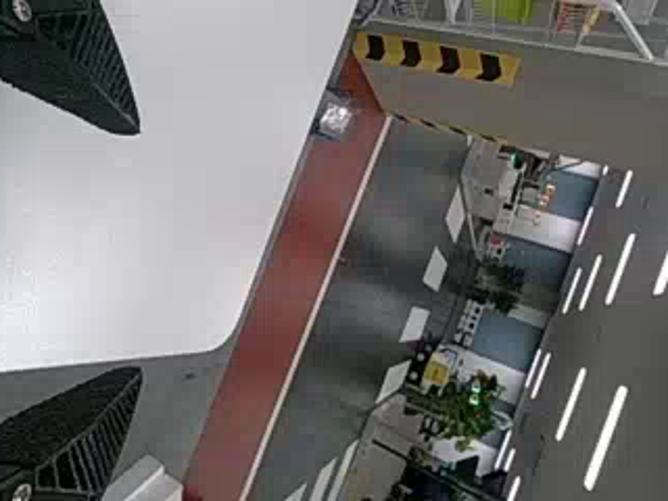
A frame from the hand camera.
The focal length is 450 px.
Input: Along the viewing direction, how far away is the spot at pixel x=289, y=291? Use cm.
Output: 258.1 cm
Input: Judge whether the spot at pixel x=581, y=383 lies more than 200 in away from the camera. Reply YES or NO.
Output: YES
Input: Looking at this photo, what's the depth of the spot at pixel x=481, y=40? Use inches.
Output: 77.8 in
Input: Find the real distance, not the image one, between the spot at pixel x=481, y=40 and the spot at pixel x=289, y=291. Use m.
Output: 1.576 m
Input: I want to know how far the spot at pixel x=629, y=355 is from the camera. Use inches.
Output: 222.6 in
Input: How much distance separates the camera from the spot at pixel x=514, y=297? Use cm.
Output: 1263.6 cm
